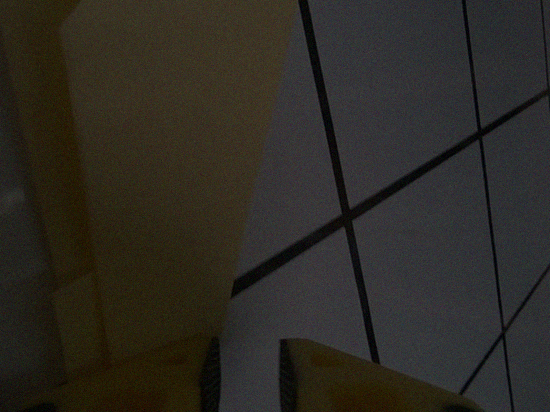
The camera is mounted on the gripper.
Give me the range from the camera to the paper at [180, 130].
81 millimetres
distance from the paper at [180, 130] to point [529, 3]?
234 millimetres
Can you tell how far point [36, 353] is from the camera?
73 millimetres
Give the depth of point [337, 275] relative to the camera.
130 millimetres
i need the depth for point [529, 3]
235 millimetres
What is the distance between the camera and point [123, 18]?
70 millimetres
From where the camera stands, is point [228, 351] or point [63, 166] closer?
point [63, 166]
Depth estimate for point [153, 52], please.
74 millimetres
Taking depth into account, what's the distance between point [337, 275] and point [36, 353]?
83 millimetres
